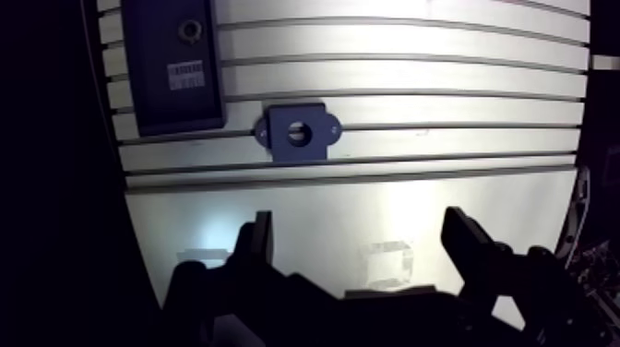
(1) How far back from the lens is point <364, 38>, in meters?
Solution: 0.443 meters
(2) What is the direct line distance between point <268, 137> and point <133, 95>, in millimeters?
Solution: 197 millimeters
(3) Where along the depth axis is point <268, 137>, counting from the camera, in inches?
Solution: 19.0 inches
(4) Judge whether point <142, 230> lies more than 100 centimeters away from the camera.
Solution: No
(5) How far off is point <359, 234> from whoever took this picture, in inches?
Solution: 21.6 inches
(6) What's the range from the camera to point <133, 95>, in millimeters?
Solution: 435 millimeters
